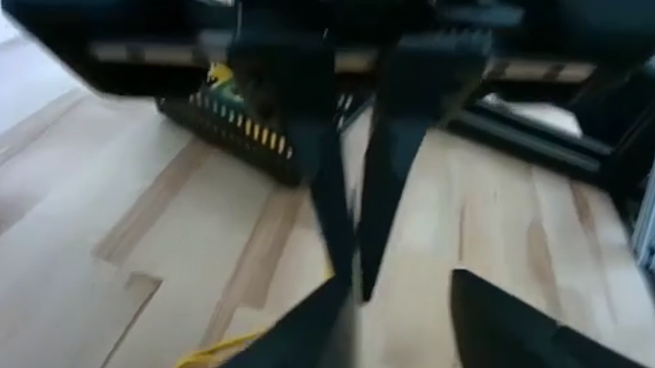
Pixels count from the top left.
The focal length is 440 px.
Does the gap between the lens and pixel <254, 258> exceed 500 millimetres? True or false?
false
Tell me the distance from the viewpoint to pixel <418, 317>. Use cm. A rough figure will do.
27 centimetres
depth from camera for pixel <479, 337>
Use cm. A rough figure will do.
8 centimetres
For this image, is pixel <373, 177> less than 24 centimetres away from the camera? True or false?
true
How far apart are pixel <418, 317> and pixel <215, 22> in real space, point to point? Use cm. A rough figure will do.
21 centimetres
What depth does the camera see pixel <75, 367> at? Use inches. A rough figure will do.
8 inches
